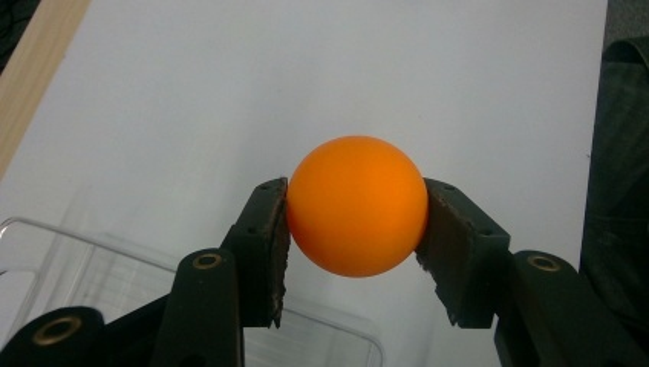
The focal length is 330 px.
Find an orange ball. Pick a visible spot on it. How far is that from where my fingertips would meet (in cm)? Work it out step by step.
Where the fingertips would meet: at (352, 205), depth ≈ 11.4 cm
Orange ball: at (357, 194), depth ≈ 7.5 cm
Ahead = object depth - fingertip depth = 7.5 - 11.4 = -3.9 cm
Right of the fingertips ≈ -0.2 cm
Down from the fingertips ≈ -0.5 cm
Distance = √(ahead² + right² + down²) = √((-3.9)² + (-0.2)² + (-0.5)²) = 3.9 cm
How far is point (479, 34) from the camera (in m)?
0.292
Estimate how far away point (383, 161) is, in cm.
8.0
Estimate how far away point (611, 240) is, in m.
0.333
